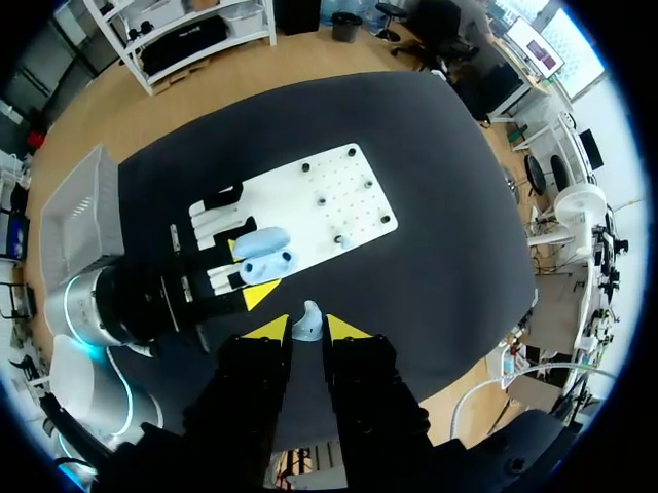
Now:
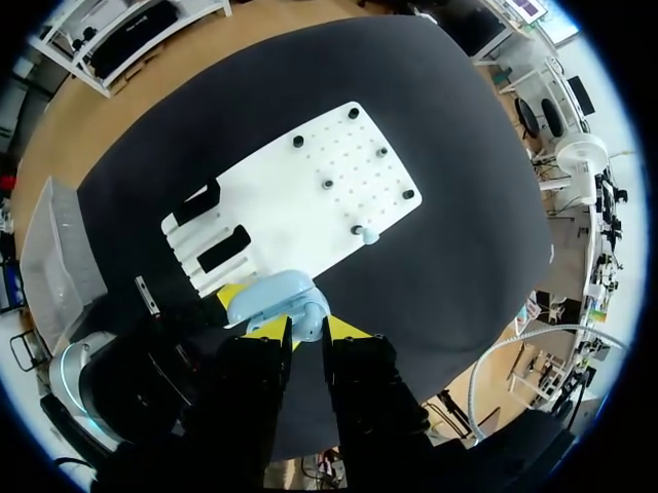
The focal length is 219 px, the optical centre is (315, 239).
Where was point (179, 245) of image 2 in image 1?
[199, 227]
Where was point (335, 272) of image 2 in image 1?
[317, 271]
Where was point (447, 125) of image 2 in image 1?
[432, 169]
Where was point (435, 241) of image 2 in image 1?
[406, 262]
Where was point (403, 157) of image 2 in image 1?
[387, 191]
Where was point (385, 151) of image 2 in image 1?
[370, 184]
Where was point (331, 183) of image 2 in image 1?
[325, 201]
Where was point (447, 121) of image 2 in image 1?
[433, 165]
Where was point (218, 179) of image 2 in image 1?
[243, 183]
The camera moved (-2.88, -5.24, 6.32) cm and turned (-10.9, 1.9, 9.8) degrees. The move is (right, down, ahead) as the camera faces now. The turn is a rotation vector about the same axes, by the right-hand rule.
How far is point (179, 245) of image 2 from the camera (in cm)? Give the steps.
Match in image 1: (199, 227)
Lens distortion: too large to triangulate
Depth ~ 22.7 cm
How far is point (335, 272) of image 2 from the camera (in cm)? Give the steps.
Match in image 1: (317, 271)
Lens distortion: small
With the camera's turn undone = (317, 271) rotated by (10.9, -1.9, -9.8) degrees = (312, 229)
Parallax in y = 229 - 272 = -43 px
Pixels from centre = 229 - 239 = -10 px
Depth = (focal length * move down - pixels from centre * move ahead) / parallax = (219 * (-5.24) - (-10) * 6.32) / (-43) = (-1147.56 - (-63.2)) / (-43) = -1084.36 / (-43) = 25.2 cm
